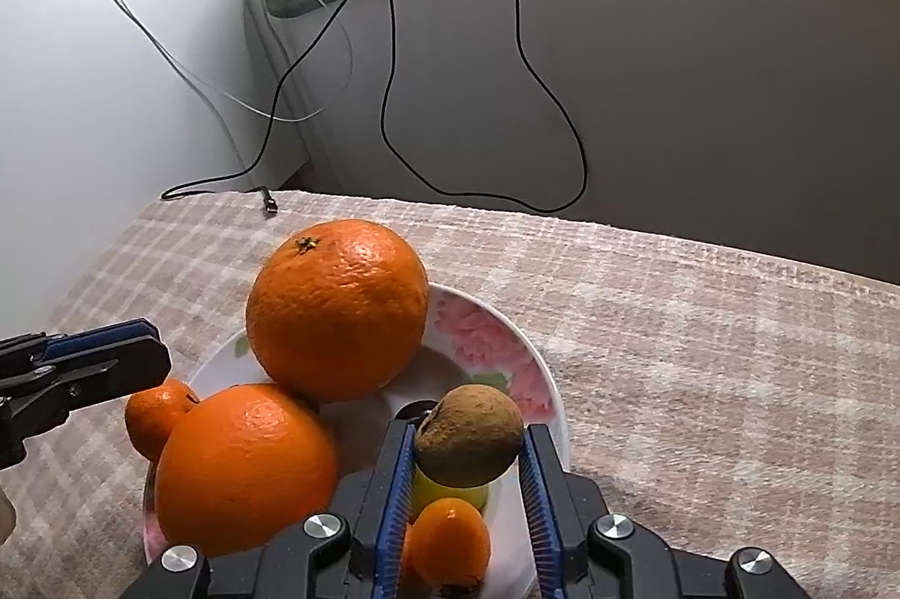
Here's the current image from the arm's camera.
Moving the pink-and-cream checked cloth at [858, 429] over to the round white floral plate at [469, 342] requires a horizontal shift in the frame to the left.
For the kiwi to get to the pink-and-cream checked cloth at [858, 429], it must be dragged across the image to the right.
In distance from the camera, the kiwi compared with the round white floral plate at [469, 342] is closer.
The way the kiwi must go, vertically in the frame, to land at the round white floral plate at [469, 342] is up.
